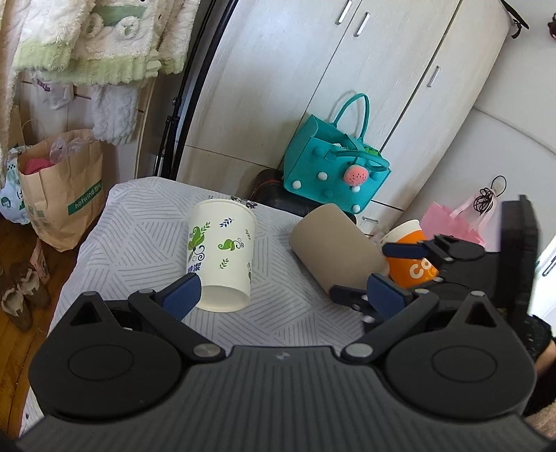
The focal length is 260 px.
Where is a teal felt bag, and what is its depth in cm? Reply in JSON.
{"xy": [327, 163], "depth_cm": 71.6}
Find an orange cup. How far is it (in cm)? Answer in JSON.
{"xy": [406, 272], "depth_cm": 33.3}
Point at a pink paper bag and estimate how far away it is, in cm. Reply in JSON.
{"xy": [439, 220], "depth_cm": 90.9}
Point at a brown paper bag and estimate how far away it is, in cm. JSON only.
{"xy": [62, 196], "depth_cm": 58.0}
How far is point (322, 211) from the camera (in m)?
0.29
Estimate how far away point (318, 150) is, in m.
0.69
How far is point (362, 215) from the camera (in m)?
1.17
